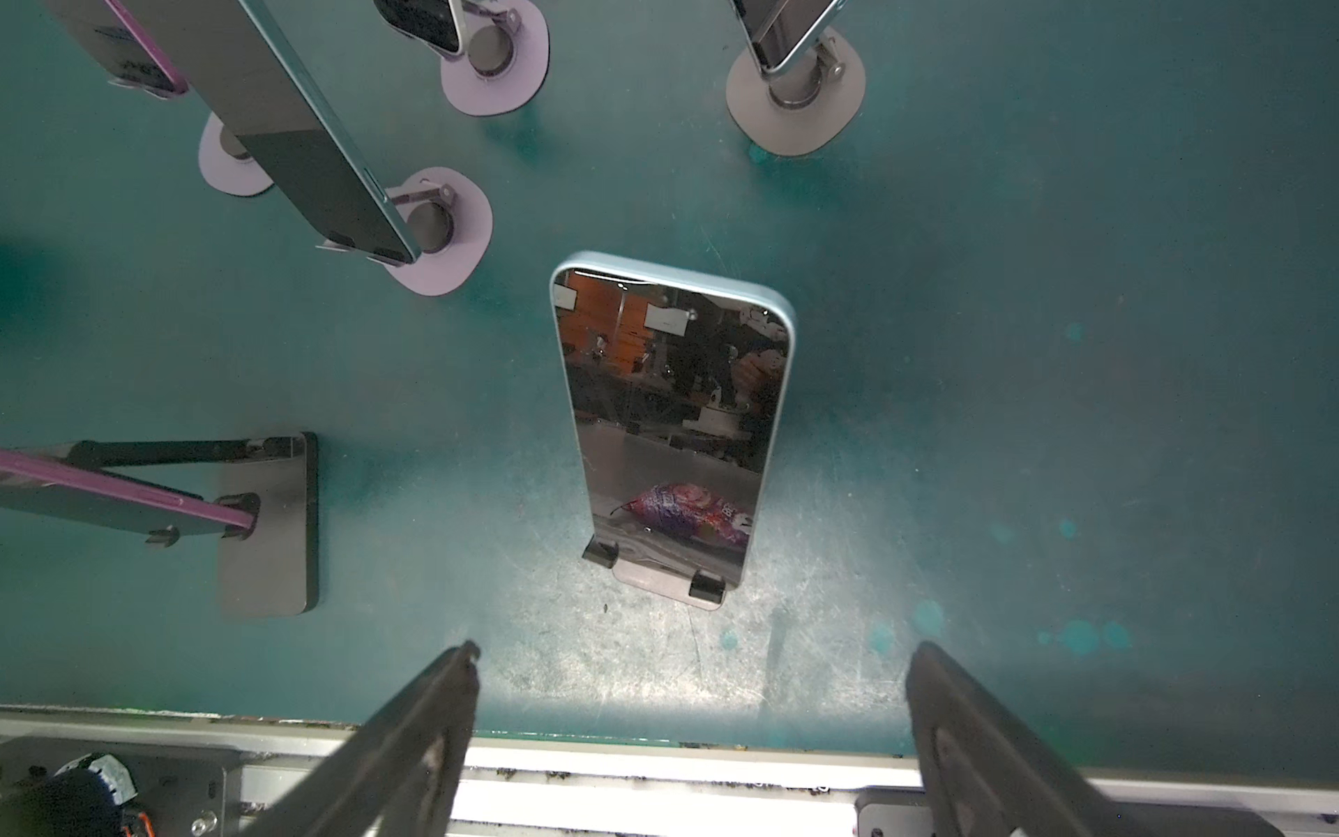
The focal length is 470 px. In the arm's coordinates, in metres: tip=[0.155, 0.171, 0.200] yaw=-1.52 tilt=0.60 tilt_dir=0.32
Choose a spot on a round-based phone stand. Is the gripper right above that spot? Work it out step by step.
Round-based phone stand: pixel (797, 109)
Spot straight below the gripper: (733, 563)
Error right in the picture ~ 0.037 m
Error up in the picture ~ 0.251 m
Picture right, in the arm's axes = (cos(yaw), sin(yaw)) = (cos(-1.52), sin(-1.52)) = (0.051, -0.999)
Picture up, in the arm's axes = (-sin(yaw), cos(yaw)) = (0.999, 0.051)
Move = error right * picture right + error up * picture up = 0.037 * (0.051, -0.999) + 0.251 * (0.999, 0.051) = (0.253, -0.024) m
Target = tip + move = (0.155, 0.171) + (0.253, -0.024) = (0.408, 0.147) m
Distance to move = sqrt(0.253**2 + (-0.024)**2) = 0.254 m
Lined up (within 0.02 m)? 0.254 >= 0.02, so no
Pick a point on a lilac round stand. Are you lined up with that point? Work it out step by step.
Lilac round stand: pixel (481, 97)
Spot straight below the gripper: (733, 563)
Error right in the picture ~ -0.186 m
Error up in the picture ~ 0.285 m
Picture right, in the arm's axes = (cos(yaw), sin(yaw)) = (cos(-1.52), sin(-1.52)) = (0.051, -0.999)
Picture up, in the arm's axes = (-sin(yaw), cos(yaw)) = (0.999, 0.051)
Move = error right * picture right + error up * picture up = -0.186 * (0.051, -0.999) + 0.285 * (0.999, 0.051) = (0.275, 0.200) m
Target = tip + move = (0.155, 0.171) + (0.275, 0.200) = (0.430, 0.371) m
Distance to move = sqrt(0.275**2 + 0.200**2) = 0.340 m
Lined up (within 0.02 m)? 0.340 >= 0.02, so no
